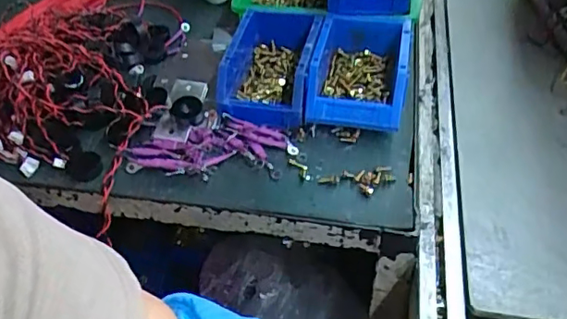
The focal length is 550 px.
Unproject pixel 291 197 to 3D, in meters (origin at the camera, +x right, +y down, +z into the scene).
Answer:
(0.009, 0.040, 0.580)

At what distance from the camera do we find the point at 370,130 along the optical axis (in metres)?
0.627

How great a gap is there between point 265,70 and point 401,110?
7.55 inches

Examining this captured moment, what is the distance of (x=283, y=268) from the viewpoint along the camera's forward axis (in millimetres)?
810

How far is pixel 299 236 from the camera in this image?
1.857ft

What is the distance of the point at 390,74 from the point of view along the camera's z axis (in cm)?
67.9

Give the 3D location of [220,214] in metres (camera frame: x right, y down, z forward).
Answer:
(-0.065, 0.057, 0.563)

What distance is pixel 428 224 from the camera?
56.9cm

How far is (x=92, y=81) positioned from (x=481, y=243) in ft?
1.543

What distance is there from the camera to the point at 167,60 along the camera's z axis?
75.7 centimetres

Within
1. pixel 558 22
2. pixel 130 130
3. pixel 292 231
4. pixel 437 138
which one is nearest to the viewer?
pixel 292 231

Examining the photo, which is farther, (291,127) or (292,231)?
(291,127)

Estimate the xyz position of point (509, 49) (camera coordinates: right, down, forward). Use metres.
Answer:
(0.335, -0.163, 0.823)

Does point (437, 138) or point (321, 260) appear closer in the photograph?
point (437, 138)

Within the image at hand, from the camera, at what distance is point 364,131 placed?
24.75 inches

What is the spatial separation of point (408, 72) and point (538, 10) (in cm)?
34.4

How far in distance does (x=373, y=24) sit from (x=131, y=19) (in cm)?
34.1

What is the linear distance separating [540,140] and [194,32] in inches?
19.61

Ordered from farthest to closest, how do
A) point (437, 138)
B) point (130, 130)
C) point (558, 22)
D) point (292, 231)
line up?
point (558, 22) > point (437, 138) > point (130, 130) > point (292, 231)

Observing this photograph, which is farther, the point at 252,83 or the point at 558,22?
the point at 558,22

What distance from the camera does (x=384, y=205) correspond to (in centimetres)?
56.6

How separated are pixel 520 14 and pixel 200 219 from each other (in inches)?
25.31

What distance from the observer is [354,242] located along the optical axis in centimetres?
55.6
